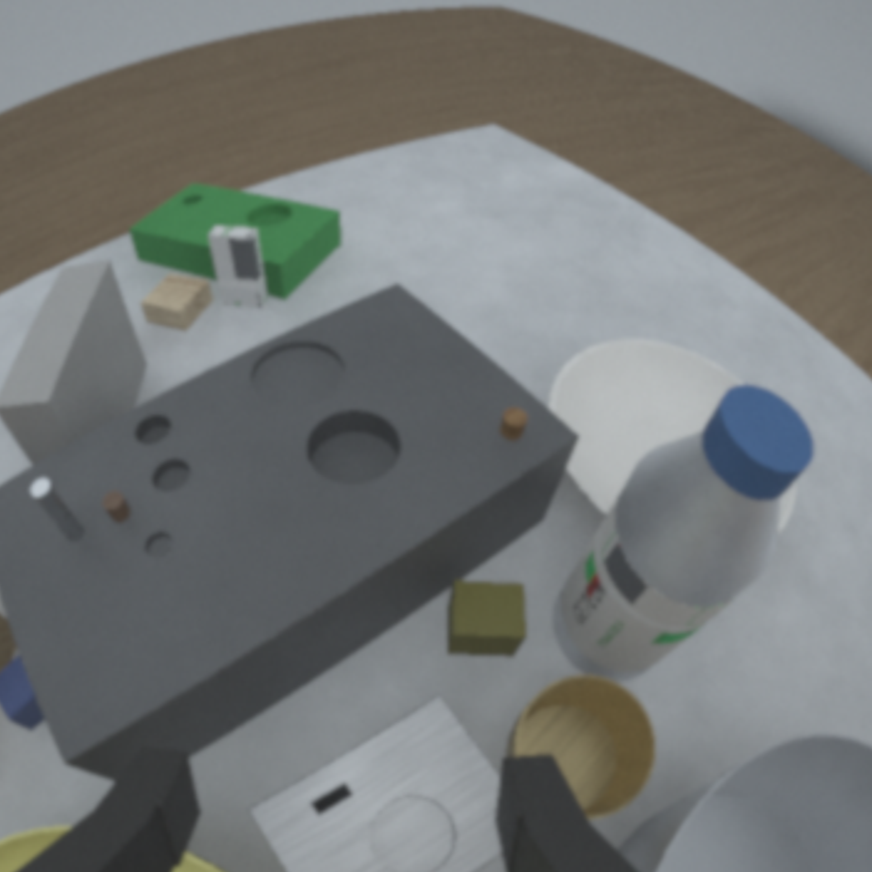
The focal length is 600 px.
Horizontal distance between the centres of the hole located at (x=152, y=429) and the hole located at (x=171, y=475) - 1.0 in
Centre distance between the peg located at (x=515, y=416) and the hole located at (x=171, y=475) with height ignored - 5.1 in
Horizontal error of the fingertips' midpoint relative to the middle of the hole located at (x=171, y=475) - 5.2 in
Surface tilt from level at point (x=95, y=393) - 90°
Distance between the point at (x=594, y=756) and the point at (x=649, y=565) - 3.8 in
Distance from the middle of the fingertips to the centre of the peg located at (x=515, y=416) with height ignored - 5.7 in
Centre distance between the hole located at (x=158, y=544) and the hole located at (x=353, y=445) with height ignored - 3.1 in
